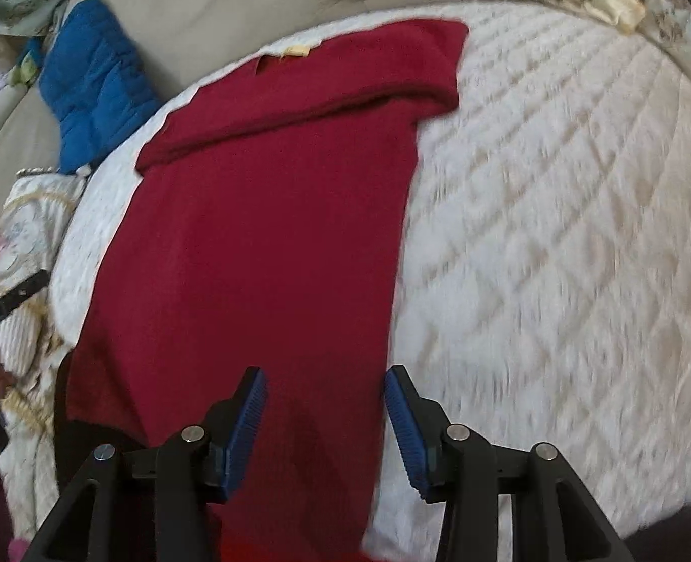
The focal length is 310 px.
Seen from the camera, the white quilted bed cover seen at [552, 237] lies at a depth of 5.1 inches.
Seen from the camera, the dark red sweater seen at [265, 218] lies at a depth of 7.9 inches.
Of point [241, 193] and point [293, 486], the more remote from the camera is point [241, 193].
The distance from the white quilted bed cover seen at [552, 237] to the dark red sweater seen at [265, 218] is 6.9 inches.
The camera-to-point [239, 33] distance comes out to 17.2 inches.
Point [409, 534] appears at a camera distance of 4.1 inches.
